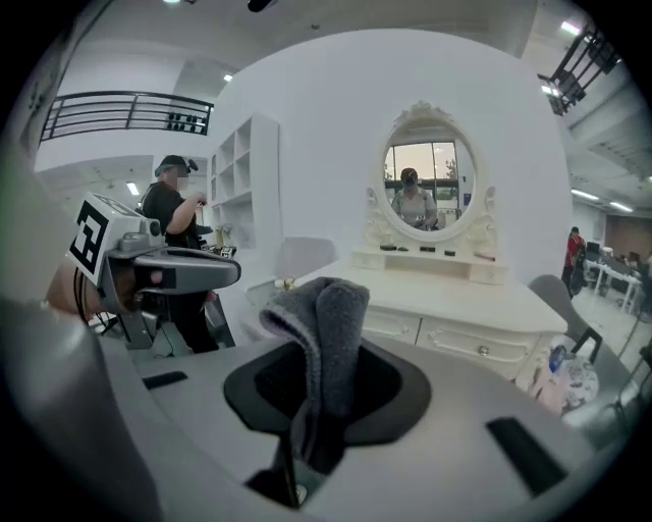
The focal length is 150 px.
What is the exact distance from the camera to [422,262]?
2.093ft

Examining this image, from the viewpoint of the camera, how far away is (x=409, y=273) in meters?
0.638

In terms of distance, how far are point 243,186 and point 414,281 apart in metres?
1.406

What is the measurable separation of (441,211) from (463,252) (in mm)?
219

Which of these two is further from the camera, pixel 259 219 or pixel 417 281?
pixel 259 219

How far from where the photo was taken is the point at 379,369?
0.070m

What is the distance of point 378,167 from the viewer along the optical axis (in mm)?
706

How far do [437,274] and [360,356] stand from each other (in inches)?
27.22

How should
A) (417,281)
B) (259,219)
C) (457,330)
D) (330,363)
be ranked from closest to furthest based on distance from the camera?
(330,363), (457,330), (417,281), (259,219)

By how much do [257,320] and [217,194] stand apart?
1351 mm

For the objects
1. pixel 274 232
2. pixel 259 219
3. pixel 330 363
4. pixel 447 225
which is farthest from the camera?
pixel 274 232

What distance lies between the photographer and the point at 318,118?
2.753ft

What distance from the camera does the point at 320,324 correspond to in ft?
0.275

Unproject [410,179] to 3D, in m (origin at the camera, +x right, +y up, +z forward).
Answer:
(0.405, 0.389, 0.681)

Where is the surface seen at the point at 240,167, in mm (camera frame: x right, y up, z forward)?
(-765, 762, 1100)

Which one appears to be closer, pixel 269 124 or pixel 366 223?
pixel 366 223

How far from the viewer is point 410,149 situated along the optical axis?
636mm

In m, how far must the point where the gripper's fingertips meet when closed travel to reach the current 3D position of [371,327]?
0.442

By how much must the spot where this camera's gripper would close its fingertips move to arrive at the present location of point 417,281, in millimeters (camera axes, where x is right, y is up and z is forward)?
(349, -46, 446)

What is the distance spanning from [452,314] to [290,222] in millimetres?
1131

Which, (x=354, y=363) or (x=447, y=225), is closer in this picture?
(x=354, y=363)

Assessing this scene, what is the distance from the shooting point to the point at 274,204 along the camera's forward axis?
1.152 metres

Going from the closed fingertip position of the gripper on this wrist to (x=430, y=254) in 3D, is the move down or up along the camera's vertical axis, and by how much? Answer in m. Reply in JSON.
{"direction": "up", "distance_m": 0.063}

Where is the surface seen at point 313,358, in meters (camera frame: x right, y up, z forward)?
(-0.010, -0.060, 0.080)

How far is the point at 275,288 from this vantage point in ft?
3.972

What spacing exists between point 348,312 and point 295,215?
3.700ft

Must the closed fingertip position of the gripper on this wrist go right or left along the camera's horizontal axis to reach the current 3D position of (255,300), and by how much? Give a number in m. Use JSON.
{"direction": "left", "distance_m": 0.555}
